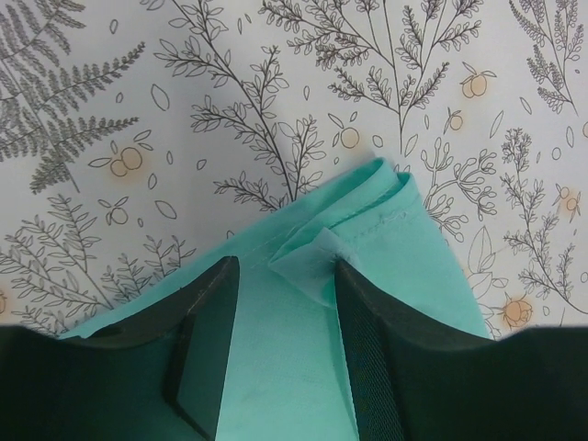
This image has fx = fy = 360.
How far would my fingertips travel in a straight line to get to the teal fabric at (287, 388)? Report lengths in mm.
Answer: roughly 71 mm
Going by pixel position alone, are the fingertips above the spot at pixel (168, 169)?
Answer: no
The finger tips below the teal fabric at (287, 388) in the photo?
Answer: no
